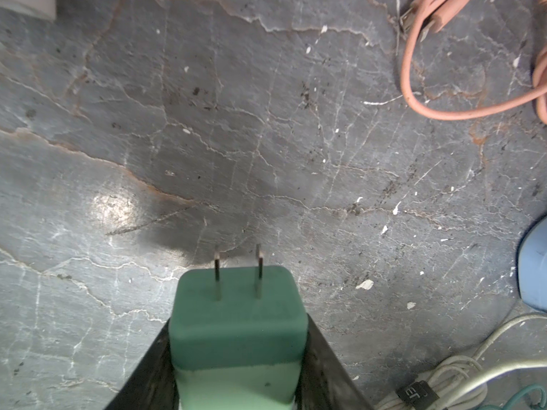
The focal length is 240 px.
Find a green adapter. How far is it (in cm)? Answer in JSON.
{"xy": [238, 317], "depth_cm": 7.1}
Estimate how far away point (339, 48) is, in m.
0.106
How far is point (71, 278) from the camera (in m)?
0.114
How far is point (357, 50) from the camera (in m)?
0.109
